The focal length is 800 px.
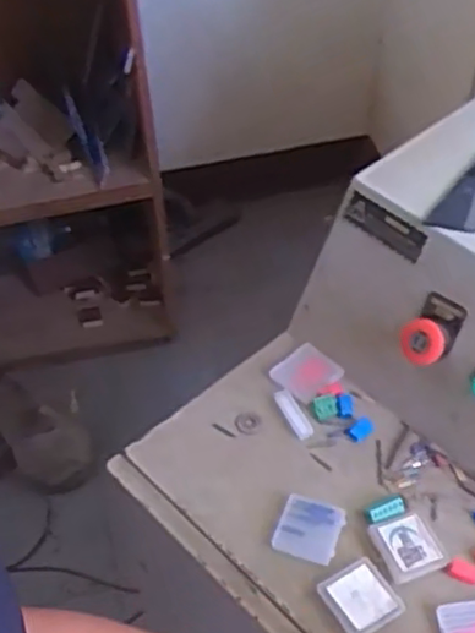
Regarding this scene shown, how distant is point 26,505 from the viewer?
1.77m

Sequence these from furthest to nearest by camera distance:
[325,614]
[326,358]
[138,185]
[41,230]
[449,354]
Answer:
1. [41,230]
2. [138,185]
3. [326,358]
4. [449,354]
5. [325,614]

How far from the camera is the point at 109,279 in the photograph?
208.6 centimetres

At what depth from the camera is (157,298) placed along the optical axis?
2039mm

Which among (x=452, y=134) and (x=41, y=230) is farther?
(x=41, y=230)

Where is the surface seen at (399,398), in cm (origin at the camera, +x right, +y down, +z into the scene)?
(15.2, 7.8, 74.7)

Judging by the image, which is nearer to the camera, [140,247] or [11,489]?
[11,489]

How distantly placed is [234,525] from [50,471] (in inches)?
45.64

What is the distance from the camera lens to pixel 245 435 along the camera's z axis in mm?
746

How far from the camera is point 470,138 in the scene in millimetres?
801

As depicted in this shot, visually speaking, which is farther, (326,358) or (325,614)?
(326,358)

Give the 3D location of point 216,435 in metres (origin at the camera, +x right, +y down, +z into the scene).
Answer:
(-0.020, 0.112, 0.749)

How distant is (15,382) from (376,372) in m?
1.35

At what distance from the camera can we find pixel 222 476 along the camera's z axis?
71.5cm

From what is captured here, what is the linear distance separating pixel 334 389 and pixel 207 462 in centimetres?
14.1

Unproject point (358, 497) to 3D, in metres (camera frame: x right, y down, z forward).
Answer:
(0.106, 0.159, 0.691)

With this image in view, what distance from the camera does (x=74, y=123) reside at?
1721 millimetres

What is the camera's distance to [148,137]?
5.840 feet

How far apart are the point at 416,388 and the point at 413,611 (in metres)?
0.21

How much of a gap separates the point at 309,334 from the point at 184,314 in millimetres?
1470

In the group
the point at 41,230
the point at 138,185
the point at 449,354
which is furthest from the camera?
the point at 41,230

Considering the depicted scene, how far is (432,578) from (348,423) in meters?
0.17

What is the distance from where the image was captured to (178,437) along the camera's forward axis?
749 mm
